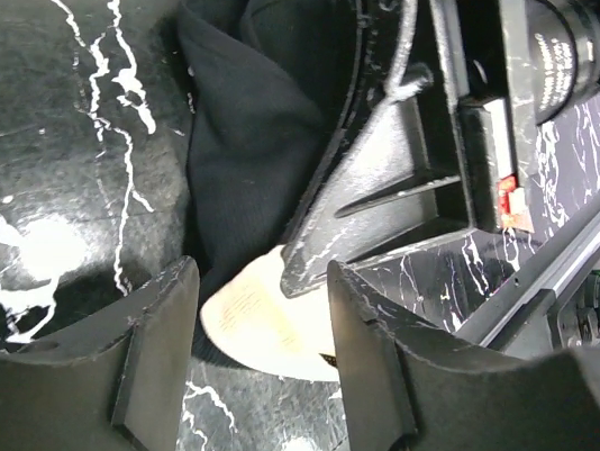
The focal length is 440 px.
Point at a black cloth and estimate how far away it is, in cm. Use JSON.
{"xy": [260, 46], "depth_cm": 18.8}
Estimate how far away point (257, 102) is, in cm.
17.8
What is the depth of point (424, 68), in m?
0.154
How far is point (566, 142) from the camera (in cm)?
46.5
